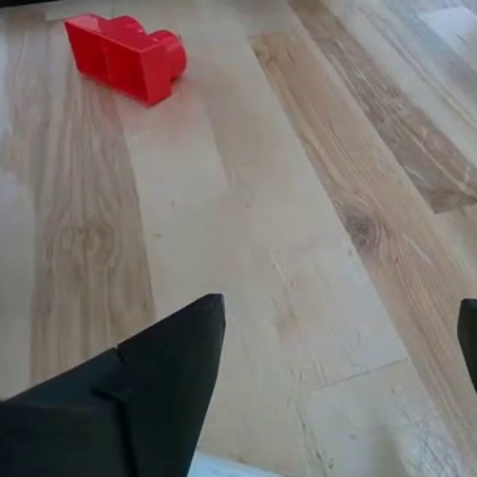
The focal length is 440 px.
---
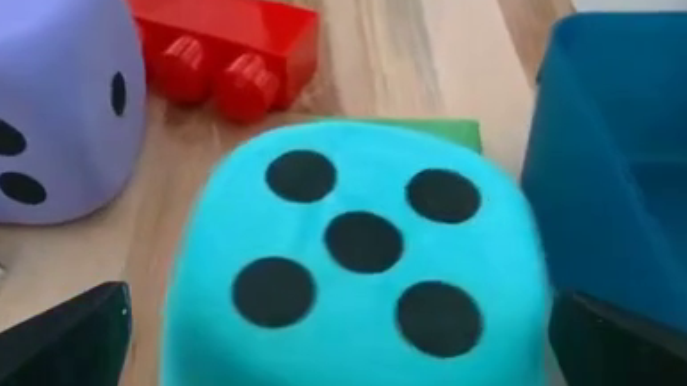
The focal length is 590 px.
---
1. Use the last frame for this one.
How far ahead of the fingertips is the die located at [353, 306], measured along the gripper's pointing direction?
Estimated 0.6 cm.
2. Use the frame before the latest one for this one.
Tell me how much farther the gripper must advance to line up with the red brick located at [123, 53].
Approximately 16.0 cm.
